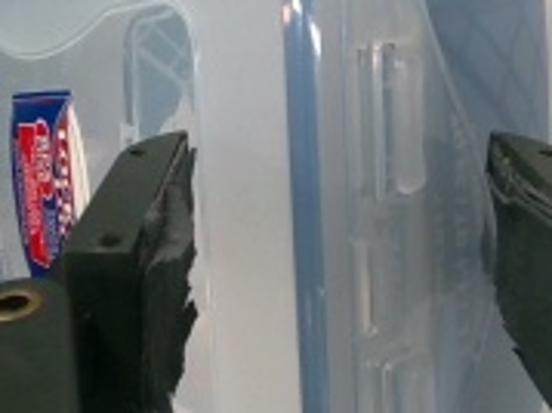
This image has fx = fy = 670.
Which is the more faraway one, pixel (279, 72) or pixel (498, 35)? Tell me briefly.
That would be pixel (498, 35).
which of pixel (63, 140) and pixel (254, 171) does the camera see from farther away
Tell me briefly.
It would be pixel (63, 140).
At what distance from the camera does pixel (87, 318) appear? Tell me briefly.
7.2 cm or so.
